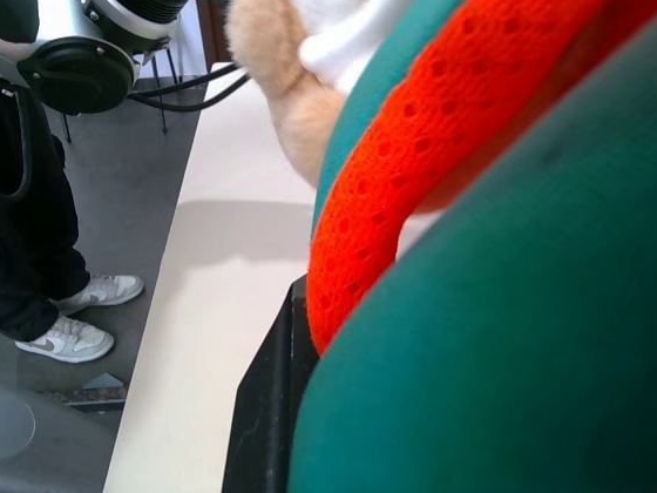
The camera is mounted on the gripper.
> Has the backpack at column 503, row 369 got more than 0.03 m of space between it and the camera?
Yes
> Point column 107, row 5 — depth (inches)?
10.1 in
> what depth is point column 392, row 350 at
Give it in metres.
0.065 m
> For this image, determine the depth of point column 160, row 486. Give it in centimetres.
23.1 cm
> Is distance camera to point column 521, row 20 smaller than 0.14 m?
Yes
